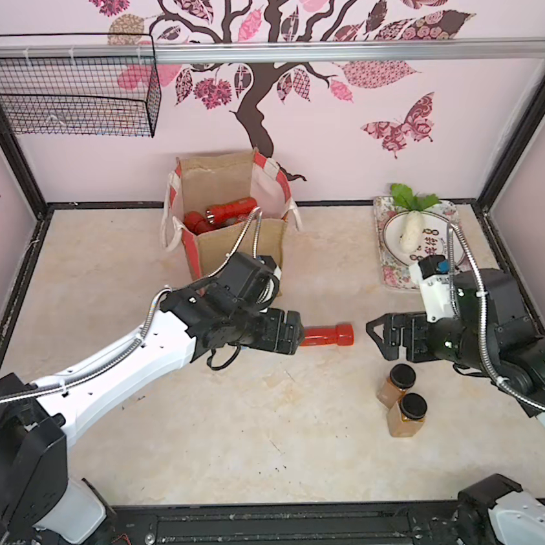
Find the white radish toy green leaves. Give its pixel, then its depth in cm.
(415, 205), 119.1 cm
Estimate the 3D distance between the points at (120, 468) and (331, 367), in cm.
43.8
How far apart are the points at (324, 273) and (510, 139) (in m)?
0.558
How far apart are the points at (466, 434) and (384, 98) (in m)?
0.720
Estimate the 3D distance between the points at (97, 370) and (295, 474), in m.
0.502
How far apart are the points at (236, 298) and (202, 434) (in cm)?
38.1
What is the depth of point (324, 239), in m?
1.161
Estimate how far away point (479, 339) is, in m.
0.531
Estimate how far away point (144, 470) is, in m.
0.825
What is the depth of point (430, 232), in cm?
116.4
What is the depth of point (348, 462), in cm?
83.6
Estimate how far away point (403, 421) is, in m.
0.800
